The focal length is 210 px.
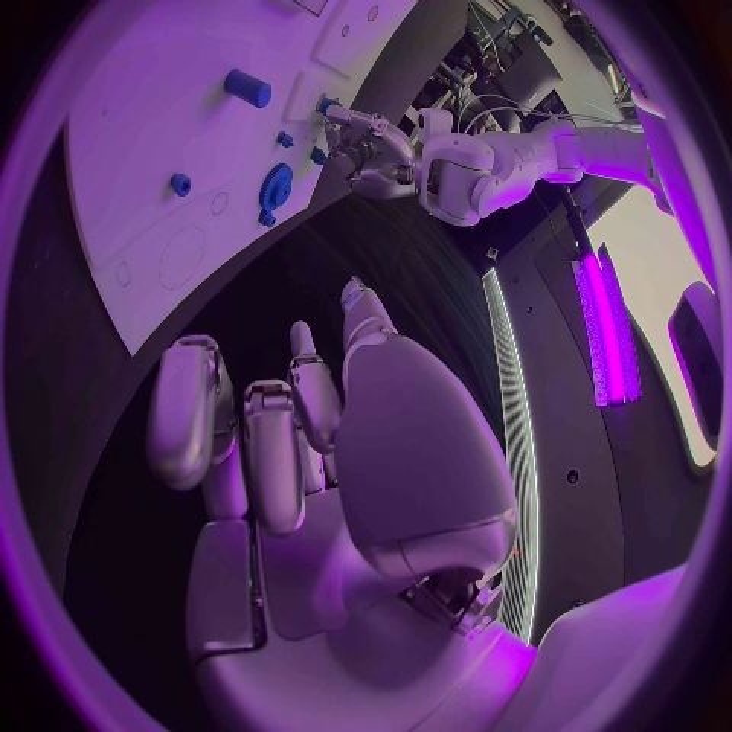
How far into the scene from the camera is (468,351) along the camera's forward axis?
1.371 metres

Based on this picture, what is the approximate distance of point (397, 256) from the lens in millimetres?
1241

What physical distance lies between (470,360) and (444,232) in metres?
1.796

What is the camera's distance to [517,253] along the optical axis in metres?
2.146

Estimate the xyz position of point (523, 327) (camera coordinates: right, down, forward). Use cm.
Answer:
(155.7, -29.7, 157.9)

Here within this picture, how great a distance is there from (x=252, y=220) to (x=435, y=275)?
152.6cm

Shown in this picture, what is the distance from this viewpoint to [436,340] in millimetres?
1142

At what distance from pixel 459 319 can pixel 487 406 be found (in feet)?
1.868

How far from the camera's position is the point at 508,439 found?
3.967 ft

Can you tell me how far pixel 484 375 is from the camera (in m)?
1.395

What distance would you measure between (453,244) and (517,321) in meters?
1.234

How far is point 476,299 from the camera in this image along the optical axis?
78.69 inches

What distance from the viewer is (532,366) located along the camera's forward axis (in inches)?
51.76

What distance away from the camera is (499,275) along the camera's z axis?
2300mm

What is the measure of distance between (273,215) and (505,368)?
1.918 metres

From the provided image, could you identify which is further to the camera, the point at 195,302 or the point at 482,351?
the point at 482,351

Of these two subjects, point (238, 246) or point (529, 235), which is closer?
point (238, 246)

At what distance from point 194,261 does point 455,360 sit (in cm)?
128.2

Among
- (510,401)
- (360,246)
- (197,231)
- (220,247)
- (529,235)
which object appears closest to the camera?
(197,231)

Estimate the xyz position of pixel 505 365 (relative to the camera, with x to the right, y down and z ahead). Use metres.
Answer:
(1.297, -0.006, 1.566)

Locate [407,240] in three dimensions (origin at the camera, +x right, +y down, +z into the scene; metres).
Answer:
(0.375, -0.792, 1.476)

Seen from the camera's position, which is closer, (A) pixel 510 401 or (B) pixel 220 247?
(B) pixel 220 247

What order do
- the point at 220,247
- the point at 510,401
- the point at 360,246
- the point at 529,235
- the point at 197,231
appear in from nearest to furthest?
1. the point at 197,231
2. the point at 220,247
3. the point at 360,246
4. the point at 510,401
5. the point at 529,235
